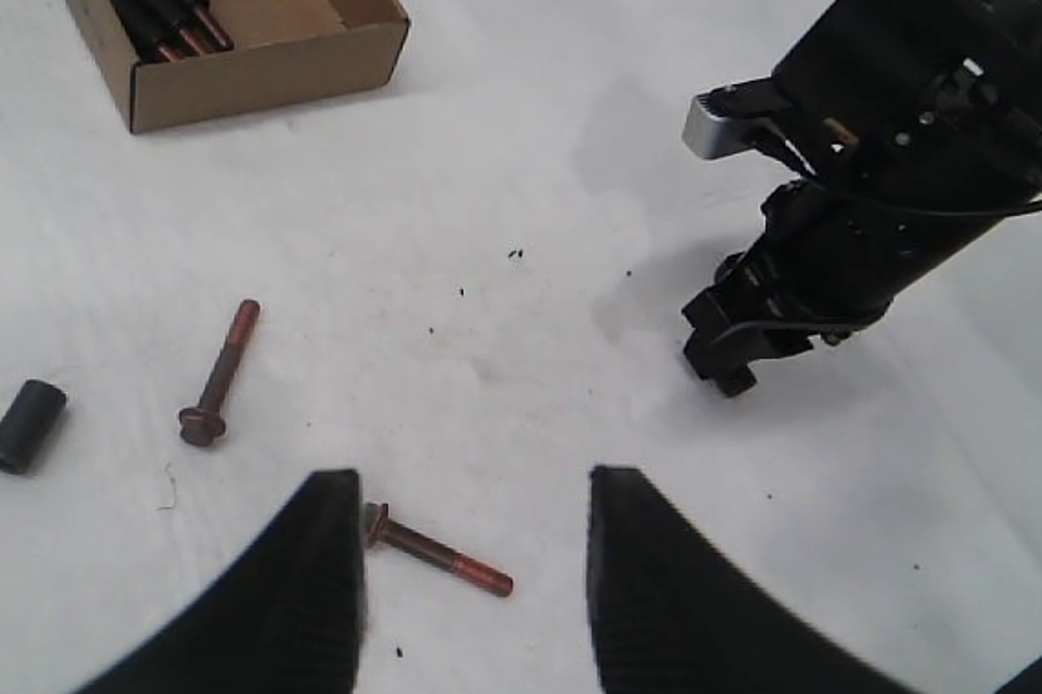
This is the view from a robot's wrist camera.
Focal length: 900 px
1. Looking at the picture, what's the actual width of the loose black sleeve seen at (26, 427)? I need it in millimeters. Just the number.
19
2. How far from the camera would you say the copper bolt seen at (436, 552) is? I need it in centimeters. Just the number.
39.1
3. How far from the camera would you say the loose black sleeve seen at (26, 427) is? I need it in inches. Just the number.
13.9
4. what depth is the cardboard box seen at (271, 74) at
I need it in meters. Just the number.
0.470
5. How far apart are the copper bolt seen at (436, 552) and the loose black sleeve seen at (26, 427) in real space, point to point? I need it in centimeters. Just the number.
17.3
